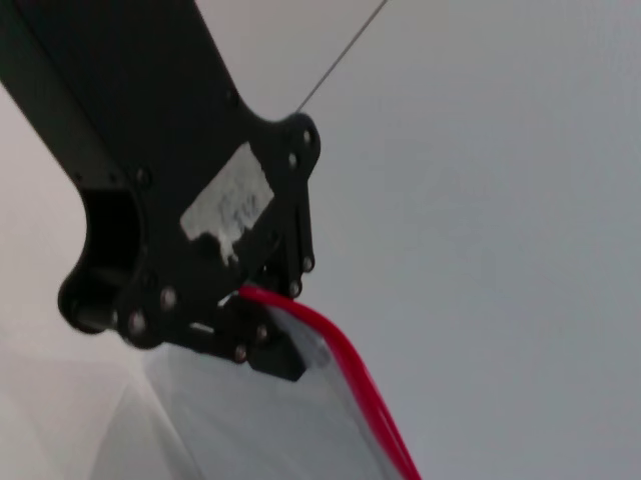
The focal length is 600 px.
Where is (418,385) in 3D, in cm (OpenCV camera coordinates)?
(7.0, 11.1, 46.8)

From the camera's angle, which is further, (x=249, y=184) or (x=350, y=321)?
(x=350, y=321)

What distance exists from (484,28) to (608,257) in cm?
22.2

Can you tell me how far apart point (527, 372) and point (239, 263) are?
0.961 ft

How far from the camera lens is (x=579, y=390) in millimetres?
385

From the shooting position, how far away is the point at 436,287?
1.575 ft

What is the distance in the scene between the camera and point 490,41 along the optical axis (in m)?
0.501

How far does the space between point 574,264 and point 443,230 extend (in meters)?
0.107

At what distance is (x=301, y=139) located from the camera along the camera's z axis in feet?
0.622

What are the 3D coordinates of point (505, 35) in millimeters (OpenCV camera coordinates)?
(144, -167, 493)

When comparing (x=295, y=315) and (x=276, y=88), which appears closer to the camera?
(x=295, y=315)

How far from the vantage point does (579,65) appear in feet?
1.468

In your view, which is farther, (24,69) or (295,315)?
(295,315)

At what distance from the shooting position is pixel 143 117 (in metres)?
0.148

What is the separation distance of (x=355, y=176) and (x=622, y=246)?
24.0cm

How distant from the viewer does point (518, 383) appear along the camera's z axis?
41.4 cm

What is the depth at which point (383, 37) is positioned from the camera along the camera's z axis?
0.575 metres

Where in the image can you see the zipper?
(351, 369)
